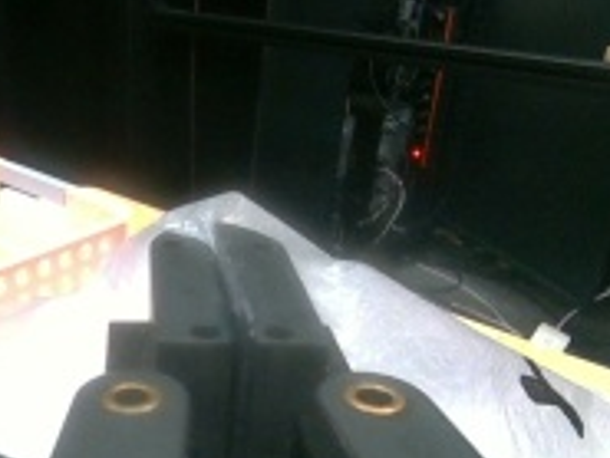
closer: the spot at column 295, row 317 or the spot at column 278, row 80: The spot at column 295, row 317
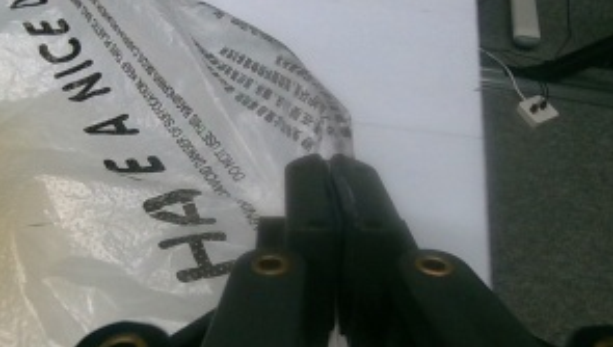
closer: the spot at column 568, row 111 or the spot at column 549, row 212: The spot at column 549, row 212
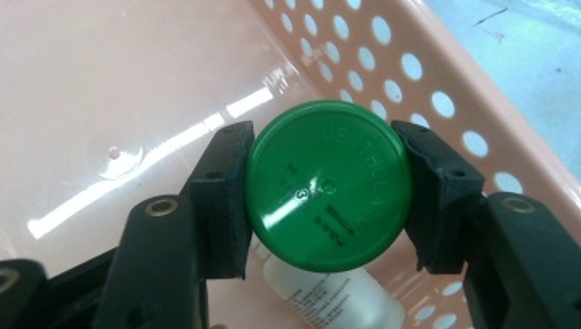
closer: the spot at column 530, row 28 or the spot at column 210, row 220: The spot at column 210, row 220
